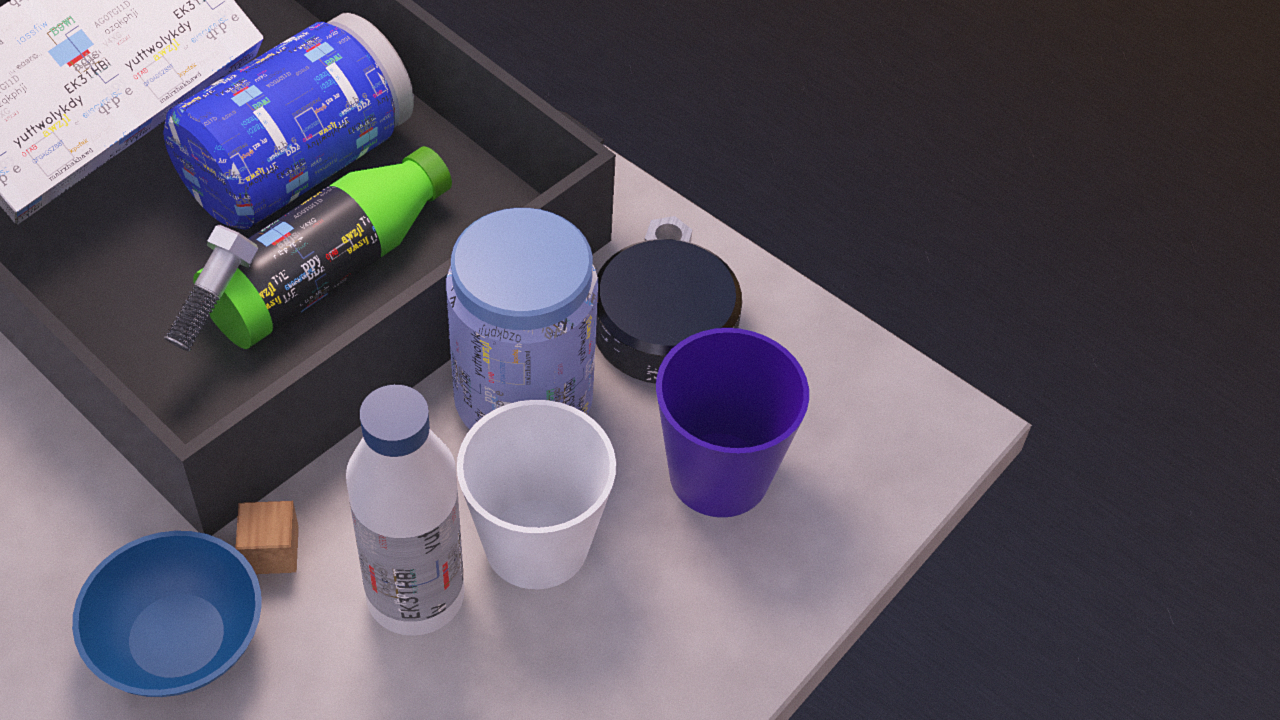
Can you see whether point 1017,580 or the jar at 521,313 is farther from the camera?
The more distant is point 1017,580.

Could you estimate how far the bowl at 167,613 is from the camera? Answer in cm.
About 86.7 cm.

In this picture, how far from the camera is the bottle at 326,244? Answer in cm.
Close to 96.0 cm.

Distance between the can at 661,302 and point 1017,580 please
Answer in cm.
Best guess: 115.5 cm.

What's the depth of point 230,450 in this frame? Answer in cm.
About 86.4 cm from the camera.

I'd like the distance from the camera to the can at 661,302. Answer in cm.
It's roughly 96.3 cm from the lens.

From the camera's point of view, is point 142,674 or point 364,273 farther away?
Looks like point 364,273.

